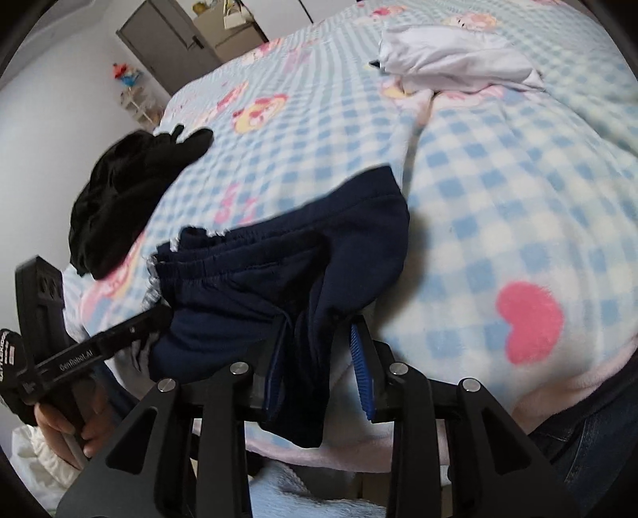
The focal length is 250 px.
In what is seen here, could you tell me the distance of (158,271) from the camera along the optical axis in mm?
156

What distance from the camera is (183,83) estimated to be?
204.0 centimetres

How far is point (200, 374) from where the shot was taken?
131 mm

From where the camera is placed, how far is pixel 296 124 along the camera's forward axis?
0.851 feet

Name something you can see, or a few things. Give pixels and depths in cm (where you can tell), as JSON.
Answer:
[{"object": "white garment", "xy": [459, 60]}, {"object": "shorts", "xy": [279, 271], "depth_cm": 12.8}]

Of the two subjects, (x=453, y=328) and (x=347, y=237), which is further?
(x=347, y=237)

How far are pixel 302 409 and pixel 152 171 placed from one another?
1.365 ft

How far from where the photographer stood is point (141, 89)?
5.525 ft

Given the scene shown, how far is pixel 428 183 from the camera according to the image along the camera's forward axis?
0.13 metres

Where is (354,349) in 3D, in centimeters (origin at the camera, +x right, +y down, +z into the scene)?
(1.6, 3.8, 9.9)

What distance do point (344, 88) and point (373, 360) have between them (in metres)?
0.33

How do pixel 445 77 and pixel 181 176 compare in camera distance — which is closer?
pixel 445 77

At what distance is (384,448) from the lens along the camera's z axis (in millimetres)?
91

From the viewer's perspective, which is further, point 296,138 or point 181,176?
point 181,176

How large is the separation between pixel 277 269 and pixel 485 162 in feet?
0.45

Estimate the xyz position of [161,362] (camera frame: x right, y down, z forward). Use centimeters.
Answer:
(-11.1, 7.3, 13.9)

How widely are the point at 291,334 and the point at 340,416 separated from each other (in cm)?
5.0

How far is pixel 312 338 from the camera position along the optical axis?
0.11 m
